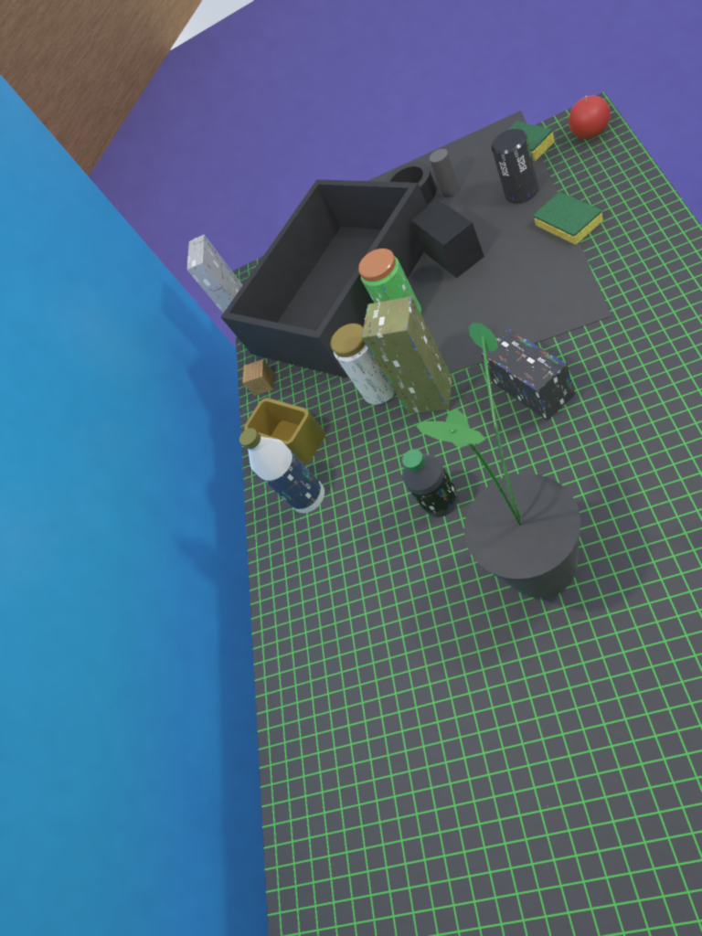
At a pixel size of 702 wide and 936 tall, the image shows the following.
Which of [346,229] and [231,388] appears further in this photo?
[231,388]

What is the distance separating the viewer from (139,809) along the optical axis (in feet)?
3.000

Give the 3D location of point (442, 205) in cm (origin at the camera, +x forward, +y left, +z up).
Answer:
(128.7, -17.4, 49.7)

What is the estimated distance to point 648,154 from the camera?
4.120 ft

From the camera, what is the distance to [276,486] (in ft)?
3.600

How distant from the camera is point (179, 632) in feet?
3.747

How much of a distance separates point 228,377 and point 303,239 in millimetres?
434

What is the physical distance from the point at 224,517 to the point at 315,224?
0.658 m

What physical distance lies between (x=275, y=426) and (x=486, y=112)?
8.017 feet

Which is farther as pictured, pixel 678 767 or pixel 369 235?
pixel 369 235

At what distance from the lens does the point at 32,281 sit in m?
1.102

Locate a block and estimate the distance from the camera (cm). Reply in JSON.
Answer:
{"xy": [258, 377], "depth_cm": 132.9}

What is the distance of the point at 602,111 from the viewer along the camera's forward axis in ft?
4.216

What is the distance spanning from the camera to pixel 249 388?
1.356m

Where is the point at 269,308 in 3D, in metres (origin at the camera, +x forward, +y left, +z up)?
(1.422, 0.171, 0.334)

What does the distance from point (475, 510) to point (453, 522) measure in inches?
6.18

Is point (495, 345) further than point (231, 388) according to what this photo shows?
No

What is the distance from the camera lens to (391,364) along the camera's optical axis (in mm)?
1068
